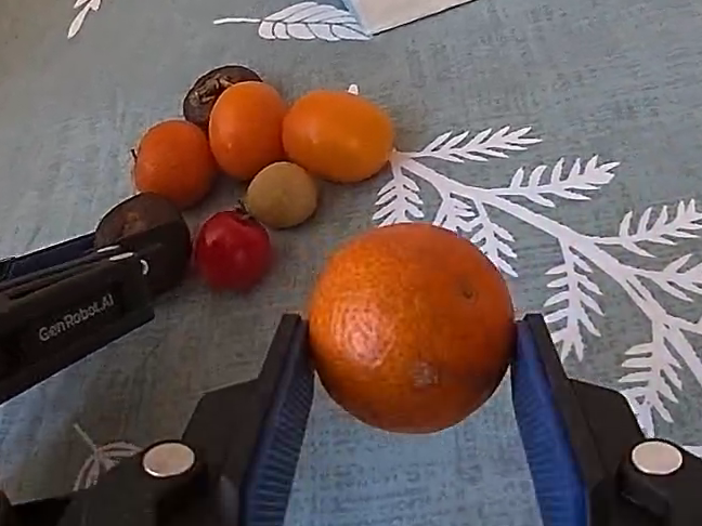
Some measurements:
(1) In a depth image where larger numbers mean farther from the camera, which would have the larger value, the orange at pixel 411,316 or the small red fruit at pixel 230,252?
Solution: the small red fruit
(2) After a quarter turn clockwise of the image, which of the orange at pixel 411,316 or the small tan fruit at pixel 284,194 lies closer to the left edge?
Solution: the orange
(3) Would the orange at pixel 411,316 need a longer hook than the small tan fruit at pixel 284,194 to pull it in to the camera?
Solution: no
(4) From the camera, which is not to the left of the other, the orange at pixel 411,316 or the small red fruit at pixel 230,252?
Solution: the orange
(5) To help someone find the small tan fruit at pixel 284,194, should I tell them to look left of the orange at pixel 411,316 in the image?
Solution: yes
